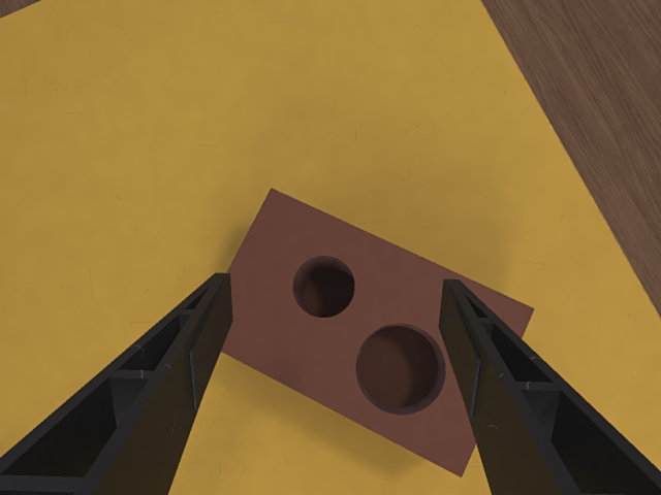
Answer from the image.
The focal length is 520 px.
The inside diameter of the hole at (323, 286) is 3 centimeters.
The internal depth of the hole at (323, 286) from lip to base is 4 centimeters.
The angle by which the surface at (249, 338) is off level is 0°.
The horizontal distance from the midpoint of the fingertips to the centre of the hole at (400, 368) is 3 centimeters.
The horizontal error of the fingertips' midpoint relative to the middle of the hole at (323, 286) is 2 centimeters.
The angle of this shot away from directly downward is 12°.
